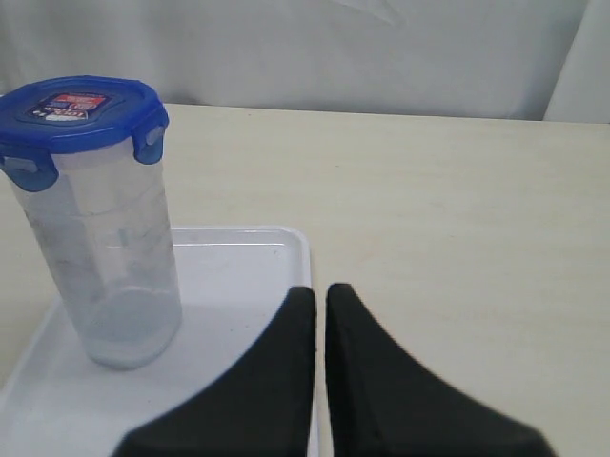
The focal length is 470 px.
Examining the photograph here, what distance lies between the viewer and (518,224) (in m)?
0.468

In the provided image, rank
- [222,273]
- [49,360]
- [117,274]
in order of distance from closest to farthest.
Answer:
1. [117,274]
2. [49,360]
3. [222,273]

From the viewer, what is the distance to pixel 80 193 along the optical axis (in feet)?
0.759

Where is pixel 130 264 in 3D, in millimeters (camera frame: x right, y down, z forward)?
(-101, 32, 273)

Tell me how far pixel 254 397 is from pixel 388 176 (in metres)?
0.489

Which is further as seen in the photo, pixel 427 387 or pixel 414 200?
pixel 414 200

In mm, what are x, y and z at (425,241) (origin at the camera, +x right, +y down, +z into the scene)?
(113, 30, 441)

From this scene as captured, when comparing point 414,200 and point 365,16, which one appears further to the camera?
point 365,16

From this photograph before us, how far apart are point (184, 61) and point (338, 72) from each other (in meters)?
0.222

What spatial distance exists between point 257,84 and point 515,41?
14.14 inches

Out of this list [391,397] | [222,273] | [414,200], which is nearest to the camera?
[391,397]

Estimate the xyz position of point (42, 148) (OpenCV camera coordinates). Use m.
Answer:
(-0.115, -0.027, 0.209)

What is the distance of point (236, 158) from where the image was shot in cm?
56.9

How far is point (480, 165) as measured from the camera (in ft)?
1.859

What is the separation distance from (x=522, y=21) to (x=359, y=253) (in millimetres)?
424

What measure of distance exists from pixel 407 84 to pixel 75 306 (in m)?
0.548

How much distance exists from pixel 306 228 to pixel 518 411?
9.07 inches

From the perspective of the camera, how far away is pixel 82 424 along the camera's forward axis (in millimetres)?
286

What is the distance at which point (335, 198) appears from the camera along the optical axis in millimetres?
500

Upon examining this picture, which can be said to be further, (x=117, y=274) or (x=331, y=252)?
(x=331, y=252)

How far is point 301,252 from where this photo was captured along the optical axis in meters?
0.409

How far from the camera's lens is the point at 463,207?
491mm

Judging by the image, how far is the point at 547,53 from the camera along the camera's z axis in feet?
2.122
